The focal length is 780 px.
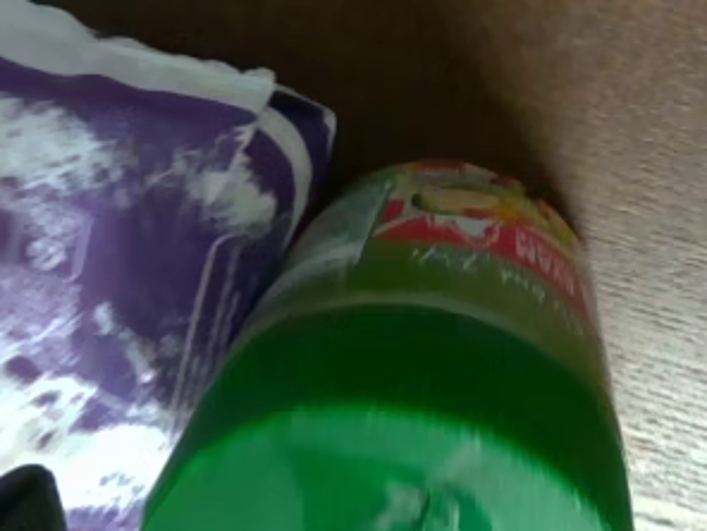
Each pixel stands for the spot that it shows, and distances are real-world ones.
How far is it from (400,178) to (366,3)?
37 millimetres

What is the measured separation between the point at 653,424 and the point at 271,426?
0.394 feet

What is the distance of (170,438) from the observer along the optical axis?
0.441 feet

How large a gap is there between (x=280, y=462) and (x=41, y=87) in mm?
66

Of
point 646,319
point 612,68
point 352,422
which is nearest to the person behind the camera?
point 352,422

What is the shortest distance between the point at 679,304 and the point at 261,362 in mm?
104

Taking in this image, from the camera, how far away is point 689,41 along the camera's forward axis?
140mm

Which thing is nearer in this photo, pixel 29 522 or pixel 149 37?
pixel 29 522

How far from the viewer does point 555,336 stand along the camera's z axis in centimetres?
10.8

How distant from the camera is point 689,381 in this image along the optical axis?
0.566 ft

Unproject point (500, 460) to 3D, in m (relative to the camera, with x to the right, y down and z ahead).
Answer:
(0.017, 0.022, 0.088)

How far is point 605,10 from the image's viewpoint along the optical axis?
0.461ft

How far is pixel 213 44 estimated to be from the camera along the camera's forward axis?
0.159 meters

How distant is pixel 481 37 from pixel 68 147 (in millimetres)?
78

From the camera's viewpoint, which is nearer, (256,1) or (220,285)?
(220,285)

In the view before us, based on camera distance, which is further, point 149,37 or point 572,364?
point 149,37

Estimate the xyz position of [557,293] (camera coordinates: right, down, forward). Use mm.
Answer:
(32, 4, 120)

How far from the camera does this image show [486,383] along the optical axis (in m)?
0.093

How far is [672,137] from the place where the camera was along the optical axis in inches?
5.85

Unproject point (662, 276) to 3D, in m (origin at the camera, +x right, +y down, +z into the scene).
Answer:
(0.067, 0.002, 0.162)

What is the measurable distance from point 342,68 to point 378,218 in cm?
4.5

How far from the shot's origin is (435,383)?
0.092 m

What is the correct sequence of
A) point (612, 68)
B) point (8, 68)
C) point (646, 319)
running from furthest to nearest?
point (646, 319)
point (612, 68)
point (8, 68)
